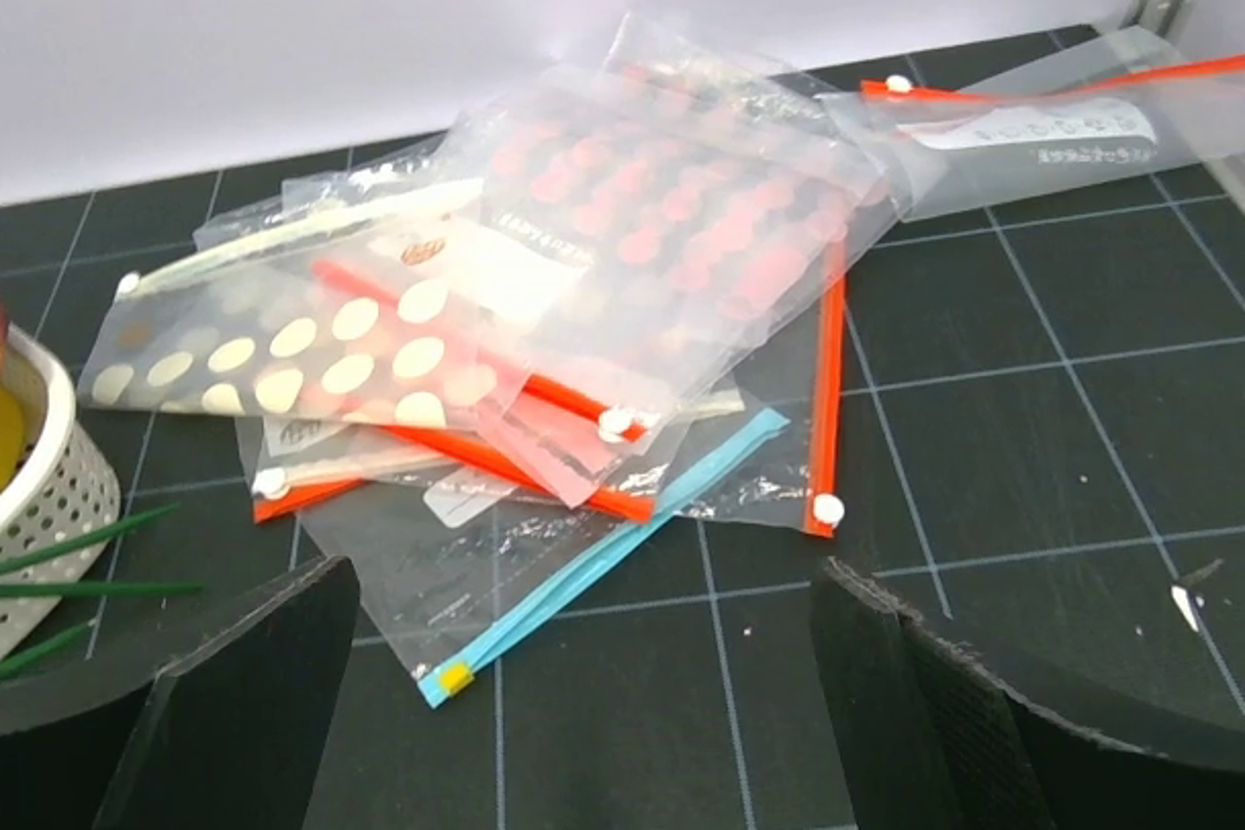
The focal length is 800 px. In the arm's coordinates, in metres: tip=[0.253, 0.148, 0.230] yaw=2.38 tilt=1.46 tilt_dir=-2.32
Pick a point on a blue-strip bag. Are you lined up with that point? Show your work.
Blue-strip bag: at (591, 540)
Spot straight below the gripper: (671, 820)
Error right in the picture ≈ -0.032 m
Error up in the picture ≈ 0.131 m
Picture right, in the arm's axes = (cos(yaw), sin(yaw)) = (cos(2.38), sin(2.38)) = (-0.724, 0.690)
Picture up, in the arm's axes = (-sin(yaw), cos(yaw)) = (-0.690, -0.724)
Move = error right × picture right + error up × picture up = -0.032 × (-0.724, 0.690) + 0.131 × (-0.690, -0.724) = (-0.067, -0.117) m
Target = tip + move = (0.253, 0.148) + (-0.067, -0.117) = (0.186, 0.031) m
Length of the move = √((-0.067)² + (-0.117)²) = 0.135 m
Lined up (within 0.02 m)? 0.135 ≥ 0.02, so no
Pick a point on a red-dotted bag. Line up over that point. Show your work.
Red-dotted bag: at (653, 205)
Spot straight below the gripper: (671, 820)
Error right in the picture ≈ 0.009 m (as if seen from straight overhead; perspective puts the point's pixel left of the landing spot)
Error up in the picture ≈ 0.361 m
Picture right, in the arm's axes = (cos(yaw), sin(yaw)) = (cos(2.38), sin(2.38)) = (-0.724, 0.690)
Picture up, in the arm's axes = (-sin(yaw), cos(yaw)) = (-0.690, -0.724)
Move = error right × picture right + error up × picture up = 0.009 × (-0.724, 0.690) + 0.361 × (-0.690, -0.724) = (-0.256, -0.255) m
Target = tip + move = (0.253, 0.148) + (-0.256, -0.255) = (-0.003, -0.107) m
Length of the move = √((-0.256)² + (-0.255)²) = 0.361 m
Lined up already (within 0.02 m)? 0.361 ≥ 0.02, so no
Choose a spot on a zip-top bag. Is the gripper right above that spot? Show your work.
Zip-top bag: at (328, 348)
Spot straight below the gripper: (671, 820)
Error right in the picture ≈ -0.177 m
Error up in the picture ≈ 0.248 m
Picture right, in the arm's axes = (cos(yaw), sin(yaw)) = (cos(2.38), sin(2.38)) = (-0.724, 0.690)
Picture up, in the arm's axes = (-sin(yaw), cos(yaw)) = (-0.690, -0.724)
Move = error right × picture right + error up × picture up = -0.177 × (-0.724, 0.690) + 0.248 × (-0.690, -0.724) = (-0.043, -0.302) m
Target = tip + move = (0.253, 0.148) + (-0.043, -0.302) = (0.210, -0.154) m
Length of the move = √((-0.043)² + (-0.302)²) = 0.305 m
Lined up (within 0.02 m)? 0.305 ≥ 0.02, so no
